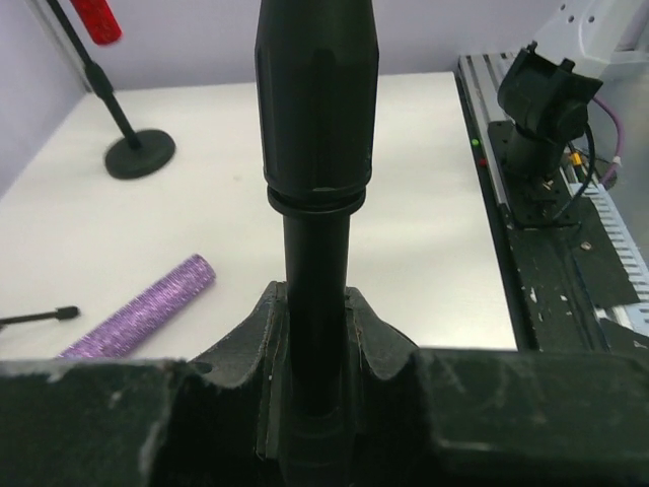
please estimate depth for the spot at pixel (125, 198)
Options: 0.57 m | 1.04 m
0.57 m

please estimate depth for the spot at pixel (460, 217)
Options: 0.48 m | 0.26 m
0.48 m

please estimate depth for the spot at pixel (390, 301)
Options: 0.42 m | 0.09 m | 0.20 m
0.42 m

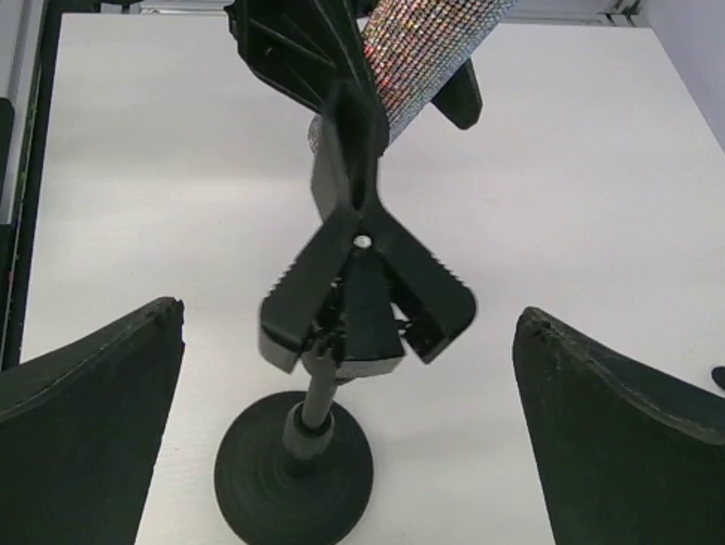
please estimate depth for the spot at pixel (402, 206)
Options: 0.53 m | 0.32 m | 0.90 m | 1.52 m
0.53 m

please estimate depth for the spot at pixel (482, 242)
Options: 0.26 m | 0.53 m
0.53 m

please estimate depth for the spot at pixel (252, 542)
Options: 0.19 m | 0.39 m
0.39 m

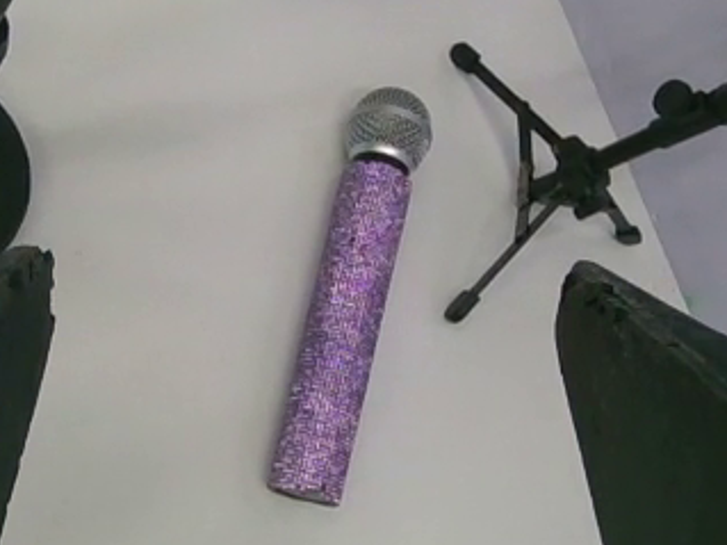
please estimate depth for the spot at pixel (99, 62)
Options: 0.45 m | 0.21 m | 0.10 m | 0.97 m
0.45 m

please estimate depth for the spot at pixel (126, 206)
Options: 0.20 m | 0.30 m | 0.44 m
0.44 m

please estimate depth for the spot at pixel (434, 391)
Options: 0.77 m | 0.53 m
0.53 m

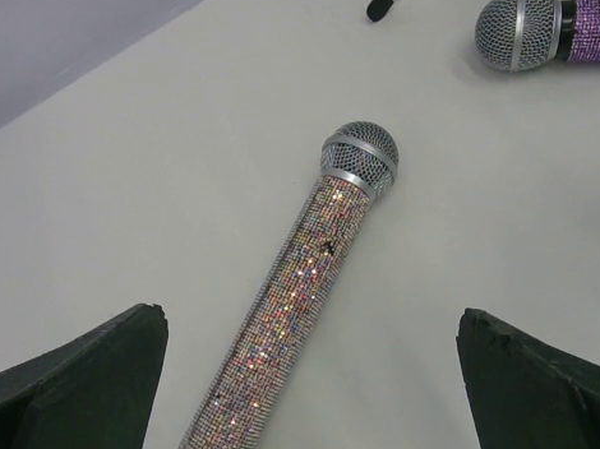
please estimate depth for the spot at pixel (575, 135)
Options: 0.32 m | 0.56 m
0.32 m

please estimate depth for the spot at pixel (262, 14)
Options: 0.46 m | 0.88 m | 1.67 m | 3.17 m
0.46 m

please estimate depth for the spot at pixel (206, 79)
Options: 0.44 m | 0.96 m | 0.20 m
0.44 m

